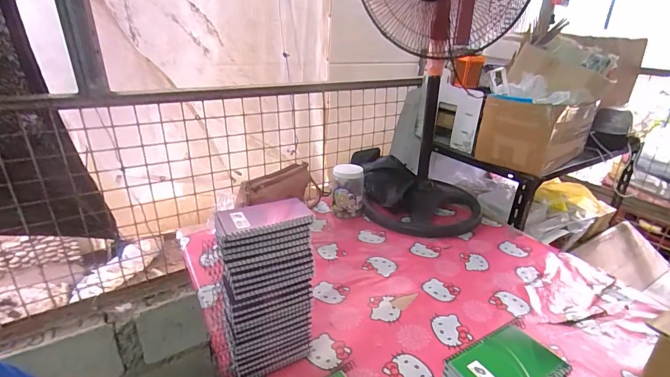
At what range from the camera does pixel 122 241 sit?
991mm

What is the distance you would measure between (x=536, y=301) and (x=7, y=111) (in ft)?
3.91

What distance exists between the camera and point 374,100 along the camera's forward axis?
1.30 meters

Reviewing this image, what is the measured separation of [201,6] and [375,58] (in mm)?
1381

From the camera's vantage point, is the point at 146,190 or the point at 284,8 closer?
the point at 146,190

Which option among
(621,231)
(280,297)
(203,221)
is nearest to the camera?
(280,297)

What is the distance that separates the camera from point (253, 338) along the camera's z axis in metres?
0.57

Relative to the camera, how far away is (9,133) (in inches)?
31.11

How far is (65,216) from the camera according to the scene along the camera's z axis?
901 mm

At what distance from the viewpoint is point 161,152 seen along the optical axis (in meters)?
0.98

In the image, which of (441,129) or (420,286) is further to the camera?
(441,129)

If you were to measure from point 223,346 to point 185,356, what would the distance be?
2.372ft

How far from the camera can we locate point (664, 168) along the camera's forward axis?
1450mm

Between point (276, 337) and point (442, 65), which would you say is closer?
point (276, 337)

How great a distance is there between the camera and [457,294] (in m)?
0.81

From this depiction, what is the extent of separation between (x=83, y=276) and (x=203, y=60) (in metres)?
1.23

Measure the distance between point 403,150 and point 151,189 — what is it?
933 mm

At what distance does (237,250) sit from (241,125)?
24.84 inches

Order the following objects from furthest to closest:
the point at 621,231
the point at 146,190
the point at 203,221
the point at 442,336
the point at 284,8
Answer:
the point at 284,8 > the point at 621,231 > the point at 203,221 > the point at 146,190 > the point at 442,336

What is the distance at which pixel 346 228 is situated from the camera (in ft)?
3.52

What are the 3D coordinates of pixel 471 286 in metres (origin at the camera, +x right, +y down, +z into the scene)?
(0.328, 0.234, 0.830)

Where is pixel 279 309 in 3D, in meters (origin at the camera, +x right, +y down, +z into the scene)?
(-0.089, 0.195, 0.574)

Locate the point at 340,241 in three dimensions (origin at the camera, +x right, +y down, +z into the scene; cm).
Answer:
(1.8, 15.3, 101.4)
